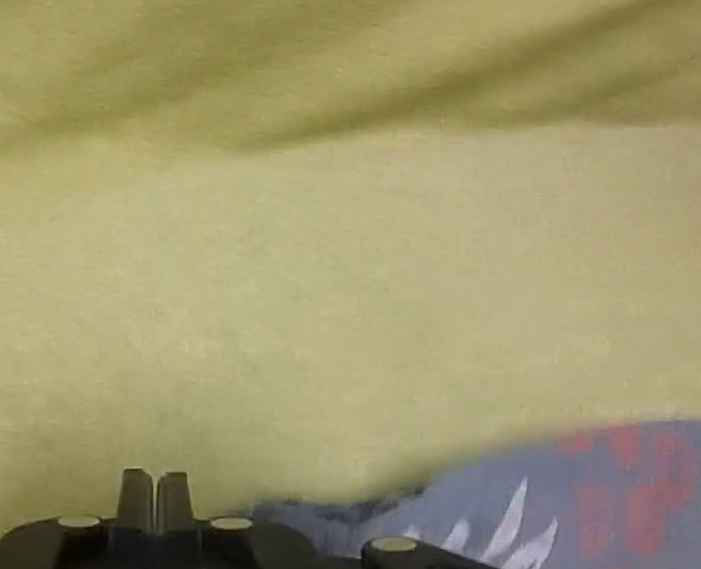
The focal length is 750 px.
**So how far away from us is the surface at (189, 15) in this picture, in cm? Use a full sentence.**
In this image, the depth of the surface at (189, 15) is roughly 25.2 cm.

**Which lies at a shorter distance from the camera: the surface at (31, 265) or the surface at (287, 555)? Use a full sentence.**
From the camera's viewpoint, the closer of the surface at (31, 265) and the surface at (287, 555) is the surface at (287, 555).

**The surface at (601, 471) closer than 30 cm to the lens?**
Yes

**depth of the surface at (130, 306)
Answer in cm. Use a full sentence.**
The surface at (130, 306) has a depth from the camera of 24.3 cm.

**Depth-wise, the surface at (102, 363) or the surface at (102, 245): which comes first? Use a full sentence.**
Between the surface at (102, 245) and the surface at (102, 363), the nearer to the camera turns out to be the surface at (102, 363).

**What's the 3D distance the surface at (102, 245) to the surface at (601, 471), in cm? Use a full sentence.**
distance from the surface at (102, 245) to the surface at (601, 471) is roughly 19.3 cm

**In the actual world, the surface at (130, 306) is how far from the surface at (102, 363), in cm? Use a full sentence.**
From the surface at (130, 306) to the surface at (102, 363) it is 2.4 cm.

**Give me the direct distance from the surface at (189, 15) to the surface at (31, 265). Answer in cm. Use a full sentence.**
The 3D distance between the surface at (189, 15) and the surface at (31, 265) comes to 10.9 cm.

